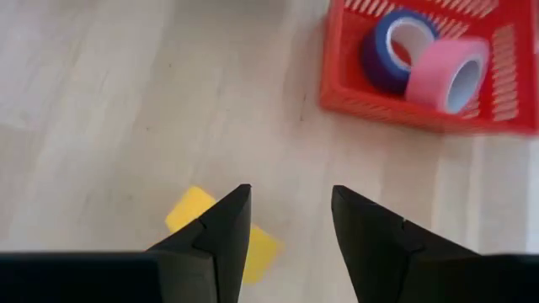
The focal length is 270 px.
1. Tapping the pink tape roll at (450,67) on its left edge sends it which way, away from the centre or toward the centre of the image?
away from the centre
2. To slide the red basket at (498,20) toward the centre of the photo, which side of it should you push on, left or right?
right
